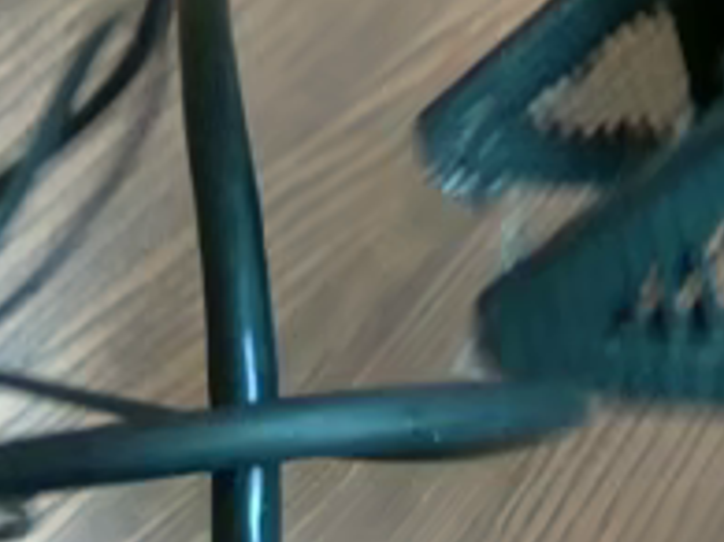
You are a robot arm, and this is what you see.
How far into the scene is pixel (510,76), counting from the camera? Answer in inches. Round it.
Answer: Around 9 inches
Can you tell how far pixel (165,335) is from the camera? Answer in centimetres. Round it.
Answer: Around 45 centimetres
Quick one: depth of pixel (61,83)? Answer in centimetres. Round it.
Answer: Around 45 centimetres
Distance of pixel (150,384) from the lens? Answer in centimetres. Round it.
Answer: Around 44 centimetres
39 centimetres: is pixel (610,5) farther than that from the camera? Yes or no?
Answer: No
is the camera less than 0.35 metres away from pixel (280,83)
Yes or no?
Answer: No
